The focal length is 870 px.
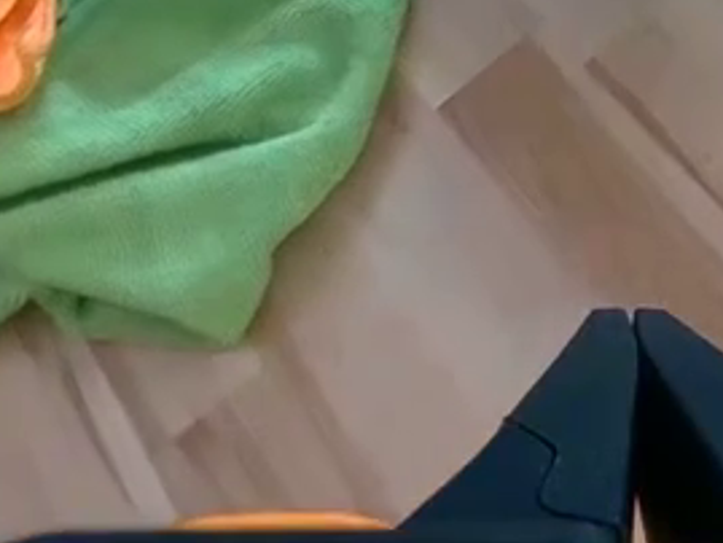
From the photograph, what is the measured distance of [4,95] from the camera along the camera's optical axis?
274mm

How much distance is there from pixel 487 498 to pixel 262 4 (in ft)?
0.823

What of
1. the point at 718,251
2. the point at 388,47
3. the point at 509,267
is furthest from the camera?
the point at 388,47

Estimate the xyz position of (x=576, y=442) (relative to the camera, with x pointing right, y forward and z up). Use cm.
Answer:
(1.7, 7.0, -1.4)

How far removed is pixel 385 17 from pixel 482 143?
2.05 inches

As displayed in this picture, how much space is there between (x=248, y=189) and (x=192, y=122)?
29mm

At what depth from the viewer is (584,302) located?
242mm

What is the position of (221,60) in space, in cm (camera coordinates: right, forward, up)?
(-4.2, 28.6, 6.7)

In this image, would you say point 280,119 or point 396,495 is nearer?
point 396,495

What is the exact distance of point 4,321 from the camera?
12.18 inches

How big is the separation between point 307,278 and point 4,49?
0.378ft

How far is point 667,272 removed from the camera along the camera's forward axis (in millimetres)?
234

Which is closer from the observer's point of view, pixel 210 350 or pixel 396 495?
pixel 396 495

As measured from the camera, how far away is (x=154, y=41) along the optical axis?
0.295m

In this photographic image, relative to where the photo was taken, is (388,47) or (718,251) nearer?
(718,251)

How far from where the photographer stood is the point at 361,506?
0.254 meters

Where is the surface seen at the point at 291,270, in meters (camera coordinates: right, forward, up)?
(-0.020, 0.282, 0.001)

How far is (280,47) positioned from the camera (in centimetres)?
28.3

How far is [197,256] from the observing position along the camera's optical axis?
0.266 meters

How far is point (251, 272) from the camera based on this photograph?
0.266 metres

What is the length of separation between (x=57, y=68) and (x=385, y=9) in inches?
4.11

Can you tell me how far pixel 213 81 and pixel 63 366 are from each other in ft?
0.337

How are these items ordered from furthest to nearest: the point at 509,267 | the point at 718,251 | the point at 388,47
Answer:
1. the point at 388,47
2. the point at 509,267
3. the point at 718,251
